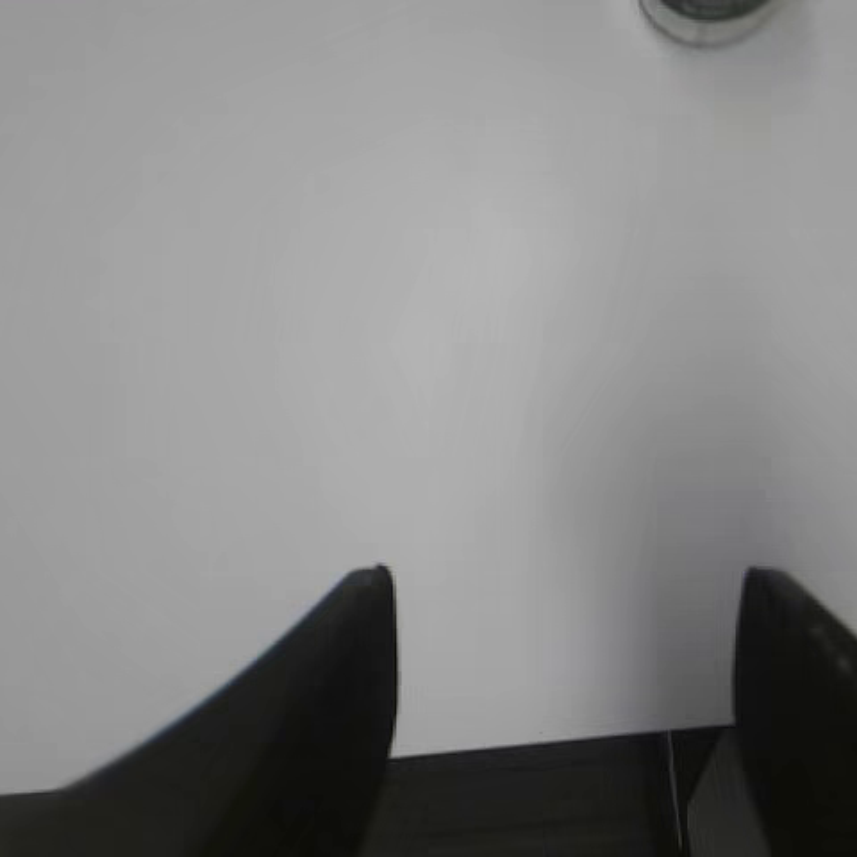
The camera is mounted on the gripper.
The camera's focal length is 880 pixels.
> How far is the bottle from the fingertips, broken down into sideways, up-down and forward-back?
[A] right 5.9 cm, down 8.6 cm and forward 27.6 cm
[B] right 5.9 cm, up 8.6 cm and forward 27.6 cm
[C] left 5.9 cm, up 8.6 cm and forward 27.6 cm
[D] left 5.9 cm, down 8.6 cm and forward 27.6 cm
[B] right 5.9 cm, up 8.6 cm and forward 27.6 cm
